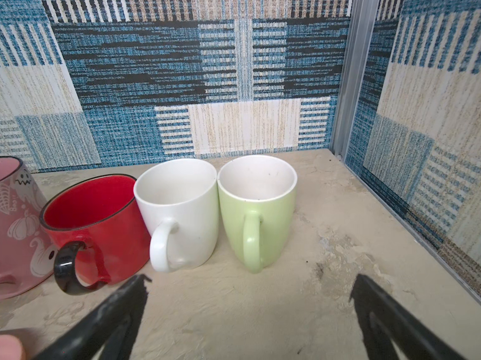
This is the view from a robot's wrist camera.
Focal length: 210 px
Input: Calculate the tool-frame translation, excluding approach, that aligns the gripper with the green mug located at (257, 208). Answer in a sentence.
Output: The in-plane displacement from the gripper axis to the green mug located at (257, 208) amounts to 0.008 metres to the right and 0.025 metres down.
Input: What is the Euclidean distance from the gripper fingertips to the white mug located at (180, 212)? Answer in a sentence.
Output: The white mug located at (180, 212) lies roughly 0.112 metres from the fingertips.
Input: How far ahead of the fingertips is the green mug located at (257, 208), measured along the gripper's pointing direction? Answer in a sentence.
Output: The green mug located at (257, 208) lies ahead of the gripper tips, along the gripper axis, by 0.090 metres.
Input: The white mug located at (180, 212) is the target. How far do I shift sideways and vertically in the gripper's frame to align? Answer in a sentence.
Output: The alignment correction needed for the white mug located at (180, 212) in the gripper frame is 0.059 metres to the left and 0.029 metres down.
